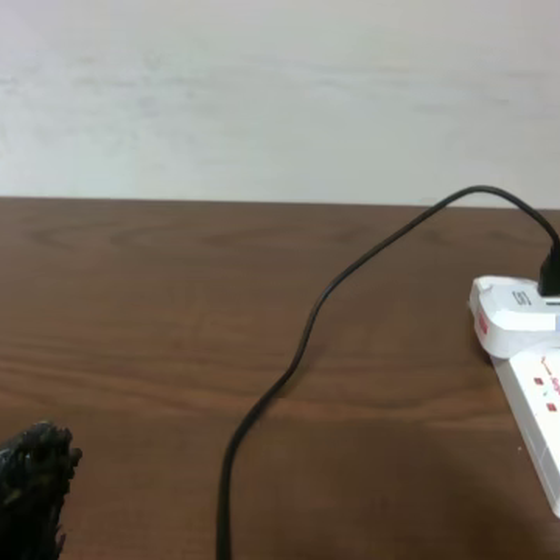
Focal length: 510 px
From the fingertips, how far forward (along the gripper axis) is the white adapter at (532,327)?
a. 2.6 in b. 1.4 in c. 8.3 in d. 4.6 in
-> c
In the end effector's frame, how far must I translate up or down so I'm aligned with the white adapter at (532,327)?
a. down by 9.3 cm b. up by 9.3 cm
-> a
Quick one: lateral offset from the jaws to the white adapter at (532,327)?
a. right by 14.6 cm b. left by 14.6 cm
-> a
